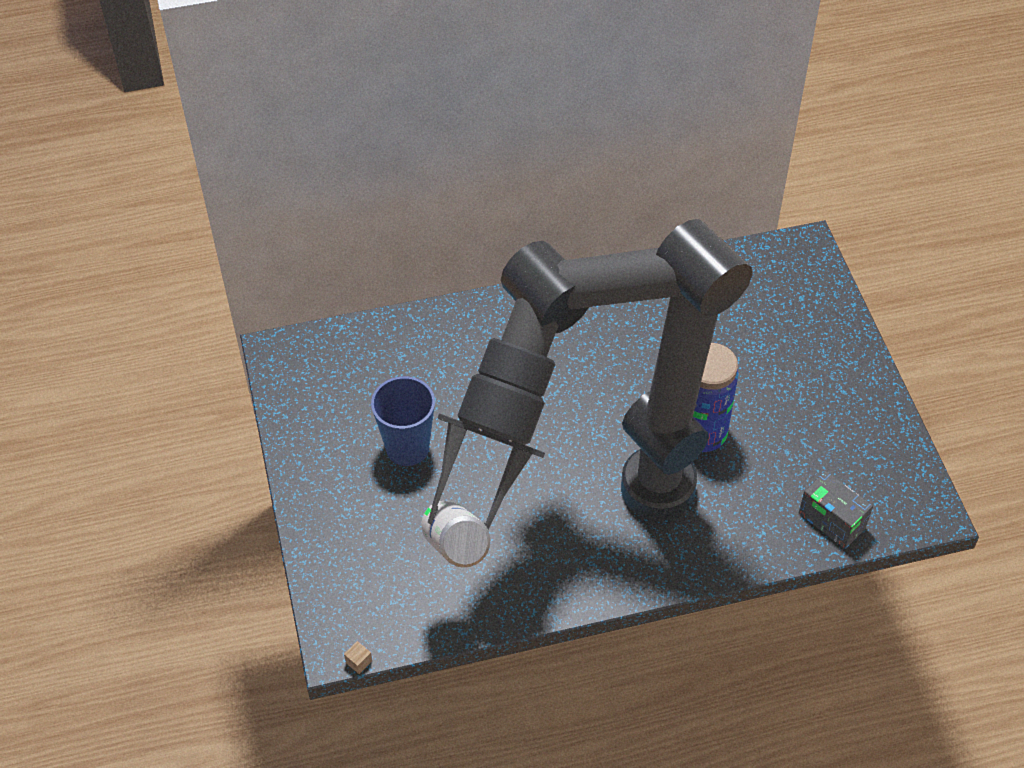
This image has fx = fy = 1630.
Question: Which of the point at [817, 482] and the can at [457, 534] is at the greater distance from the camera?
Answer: The point at [817, 482].

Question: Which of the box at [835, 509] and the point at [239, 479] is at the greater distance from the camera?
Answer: The point at [239, 479].

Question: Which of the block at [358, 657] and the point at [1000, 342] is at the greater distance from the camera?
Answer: The point at [1000, 342].

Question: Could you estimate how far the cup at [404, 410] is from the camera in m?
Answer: 1.98 m.

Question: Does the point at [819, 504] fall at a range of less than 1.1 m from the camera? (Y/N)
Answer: N.

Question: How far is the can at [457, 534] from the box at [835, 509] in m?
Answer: 0.49 m.

